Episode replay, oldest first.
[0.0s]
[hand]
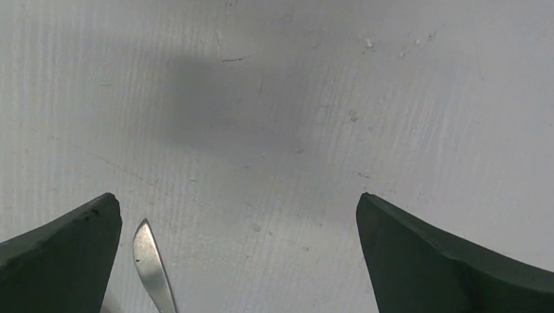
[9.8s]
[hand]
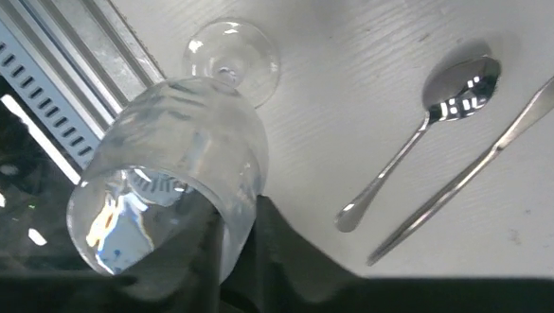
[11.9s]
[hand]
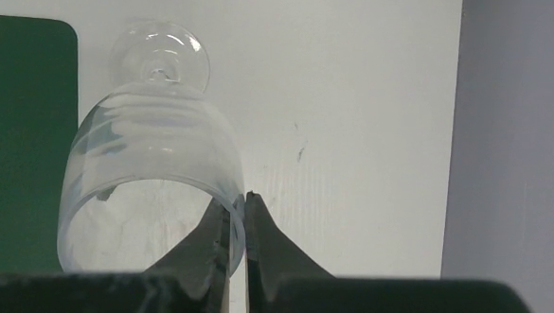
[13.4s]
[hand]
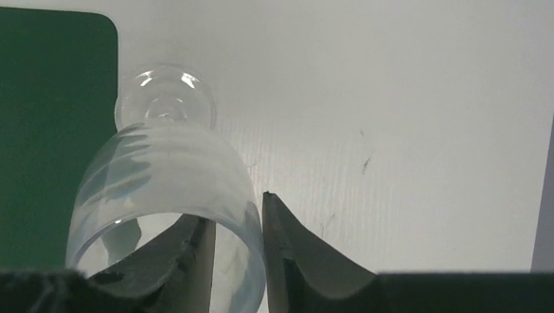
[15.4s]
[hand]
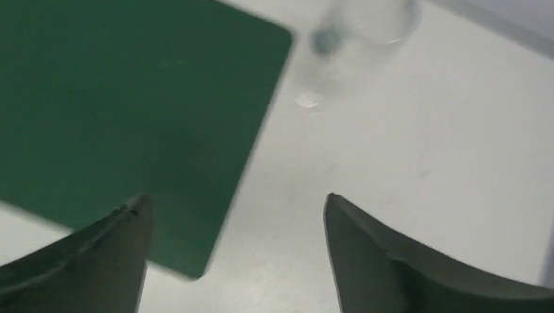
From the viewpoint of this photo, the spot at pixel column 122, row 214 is 4.5in away.
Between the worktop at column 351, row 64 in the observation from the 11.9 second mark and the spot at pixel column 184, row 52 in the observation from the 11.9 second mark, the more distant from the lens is the worktop at column 351, row 64 in the observation from the 11.9 second mark.
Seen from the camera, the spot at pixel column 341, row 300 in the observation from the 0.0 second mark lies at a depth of 9.5in.
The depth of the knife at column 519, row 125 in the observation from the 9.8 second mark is 11.1in.
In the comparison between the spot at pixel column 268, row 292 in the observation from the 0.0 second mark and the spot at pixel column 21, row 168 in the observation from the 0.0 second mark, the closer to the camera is the spot at pixel column 21, row 168 in the observation from the 0.0 second mark.
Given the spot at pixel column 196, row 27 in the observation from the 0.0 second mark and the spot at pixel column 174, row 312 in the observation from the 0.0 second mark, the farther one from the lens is the spot at pixel column 174, row 312 in the observation from the 0.0 second mark.
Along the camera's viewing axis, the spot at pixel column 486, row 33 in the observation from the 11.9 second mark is 17.2in out.
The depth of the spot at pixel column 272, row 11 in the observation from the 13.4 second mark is 11.5in.
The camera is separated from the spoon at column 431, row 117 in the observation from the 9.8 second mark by 11.1in.
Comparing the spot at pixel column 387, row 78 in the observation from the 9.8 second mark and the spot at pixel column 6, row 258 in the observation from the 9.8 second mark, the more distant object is the spot at pixel column 6, row 258 in the observation from the 9.8 second mark.
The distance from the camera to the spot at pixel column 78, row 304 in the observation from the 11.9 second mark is 1.2in.
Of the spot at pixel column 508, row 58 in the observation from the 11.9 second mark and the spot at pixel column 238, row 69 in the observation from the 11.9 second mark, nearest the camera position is the spot at pixel column 238, row 69 in the observation from the 11.9 second mark.
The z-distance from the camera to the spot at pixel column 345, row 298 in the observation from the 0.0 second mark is 9.5in.
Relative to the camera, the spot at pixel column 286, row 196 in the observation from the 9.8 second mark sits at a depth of 13.4in.
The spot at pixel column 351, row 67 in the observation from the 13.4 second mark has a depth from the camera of 12.3in.
